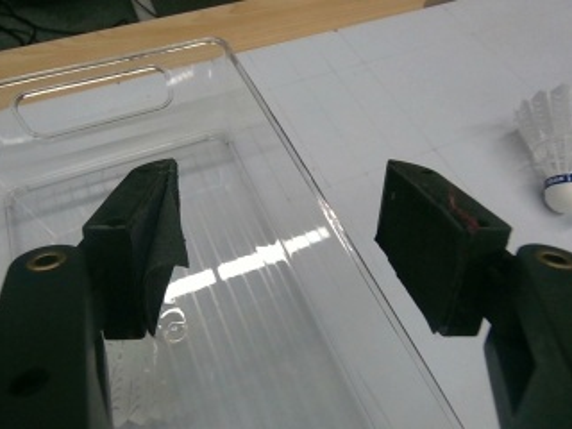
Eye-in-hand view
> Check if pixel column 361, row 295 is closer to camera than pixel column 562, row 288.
Nope
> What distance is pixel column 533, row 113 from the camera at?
10.9 in
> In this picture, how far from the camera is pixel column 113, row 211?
3.1 in
